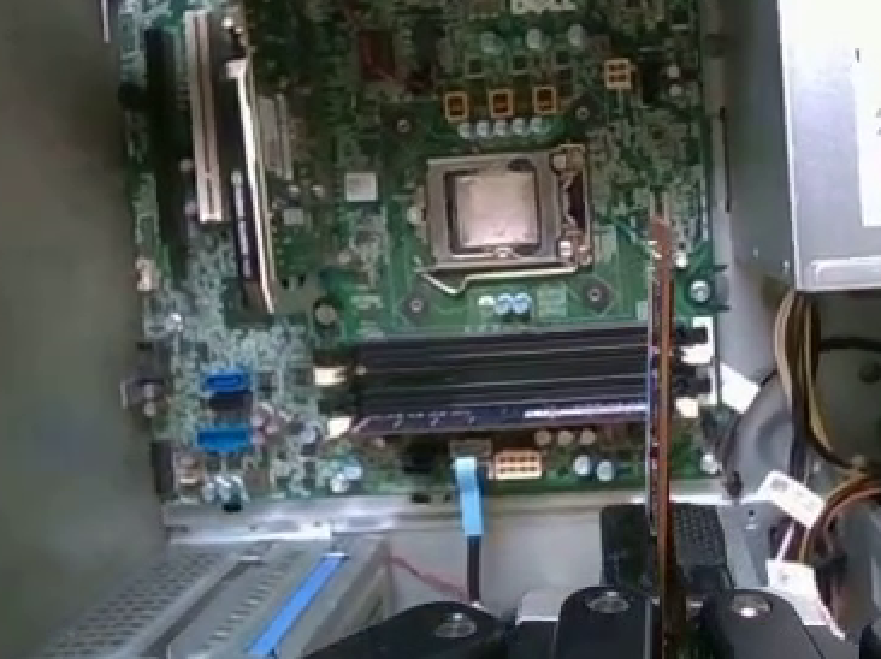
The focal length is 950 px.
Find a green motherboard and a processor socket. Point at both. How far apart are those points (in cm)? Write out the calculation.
Green motherboard: at (470, 126), depth ≈ 38.9 cm
Processor socket: at (509, 210), depth ≈ 39.1 cm
Gap in the image plane ≈ 3.8 cm
Depth gap = 39.1 − 38.9 = 0.2 cm
Straight-line distance = √(gap in the image plane² + depth gap²) = √(3.8² + 0.2²) = 3.8 cm
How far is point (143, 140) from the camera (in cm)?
40.1
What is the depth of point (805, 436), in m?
0.39
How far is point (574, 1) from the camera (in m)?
0.39
